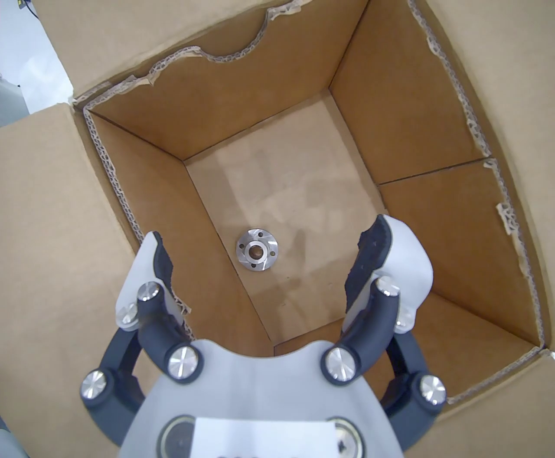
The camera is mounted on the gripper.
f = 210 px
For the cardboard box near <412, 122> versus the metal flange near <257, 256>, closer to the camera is the cardboard box.
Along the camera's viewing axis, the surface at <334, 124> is 0.268 metres out.
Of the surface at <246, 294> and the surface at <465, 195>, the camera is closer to the surface at <465, 195>.
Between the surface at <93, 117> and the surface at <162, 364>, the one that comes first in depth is the surface at <162, 364>.
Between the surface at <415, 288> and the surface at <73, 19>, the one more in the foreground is the surface at <415, 288>.
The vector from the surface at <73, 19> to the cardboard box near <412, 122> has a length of 0.249 metres.
